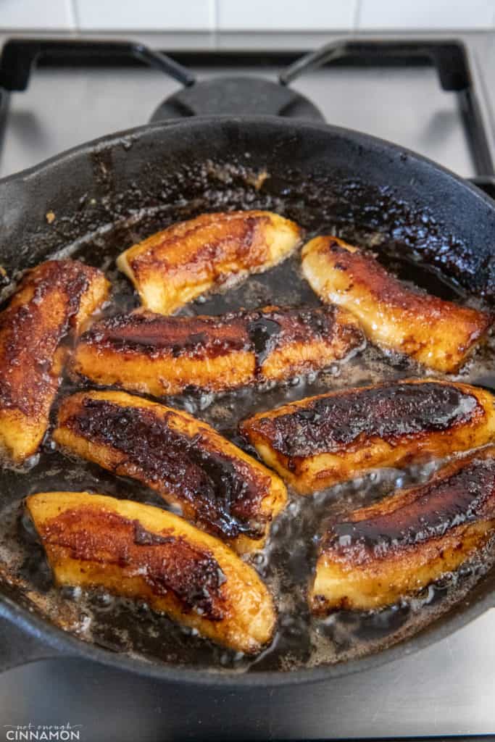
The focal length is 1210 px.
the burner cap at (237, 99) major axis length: 8.5 cm
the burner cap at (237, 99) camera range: 67.0 cm
